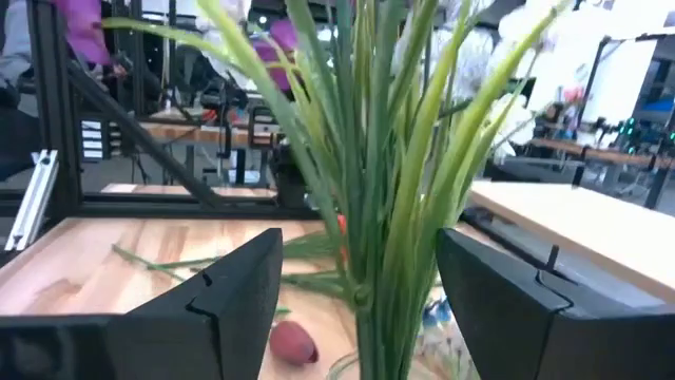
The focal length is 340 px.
Is the spot at pixel (245, 214) more than 1 metre from where the picture was taken? Reply YES or NO.
Answer:
NO.
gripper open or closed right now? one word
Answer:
Open
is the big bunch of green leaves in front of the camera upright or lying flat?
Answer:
The bunch is upright.
depth from camera for the spot at pixel (424, 220)
Measure in meters. Reply in plain English.
Answer:
Depth: 0.109 metres.
I need to know which is nearer the camera, the spot at pixel (77, 259) or the green stems at (369, 190). Reply in plain English.
Answer:
It's the green stems at (369, 190).
Seen from the camera, which is farther off, the spot at pixel (55, 122) or the spot at pixel (407, 292)? Reply in plain English.
Answer:
The more distant is the spot at pixel (55, 122).
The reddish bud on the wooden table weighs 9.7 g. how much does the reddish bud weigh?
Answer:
9.7 g
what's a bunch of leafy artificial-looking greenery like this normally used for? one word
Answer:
Decoration
